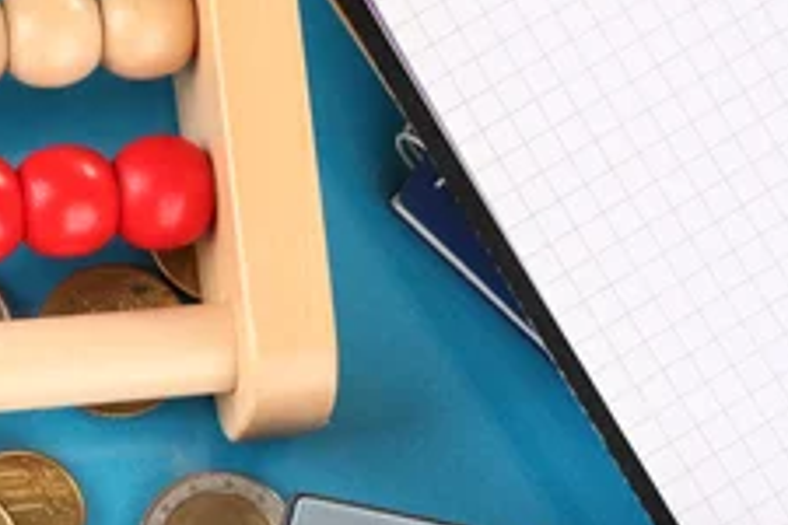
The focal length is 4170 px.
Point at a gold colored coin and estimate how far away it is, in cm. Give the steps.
Location: (113, 299)
Edges: (103, 267), (131, 418)
Apparent size = sqrt((131 - 103)^2 + (418 - 267)^2) = 154 px
Real size: about 2.4 cm
Depth = focal length * real size / apparent size = 4170 * 2.4 / 154 = 65.0 cm
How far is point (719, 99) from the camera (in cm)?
64.1
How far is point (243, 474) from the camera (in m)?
0.648
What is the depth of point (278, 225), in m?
0.614
